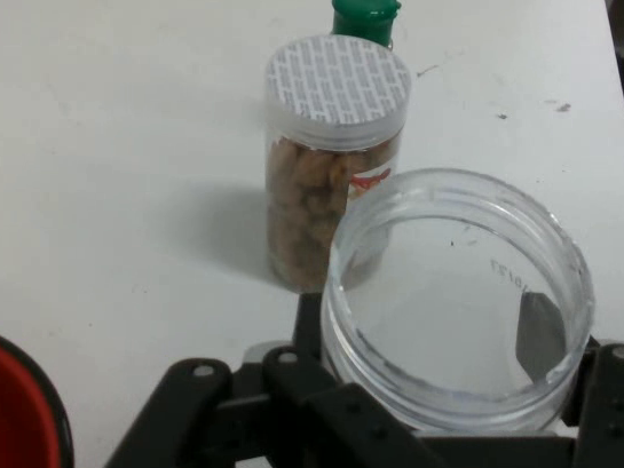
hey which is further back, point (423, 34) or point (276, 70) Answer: Point (423, 34) is the farther one.
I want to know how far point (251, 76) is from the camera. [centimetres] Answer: Approximately 50.9 centimetres.
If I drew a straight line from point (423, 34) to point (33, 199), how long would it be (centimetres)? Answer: That's roughly 32.3 centimetres.
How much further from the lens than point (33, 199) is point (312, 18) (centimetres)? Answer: 15.3 centimetres more distance.
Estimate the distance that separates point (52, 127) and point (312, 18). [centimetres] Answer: The distance is about 22.7 centimetres.
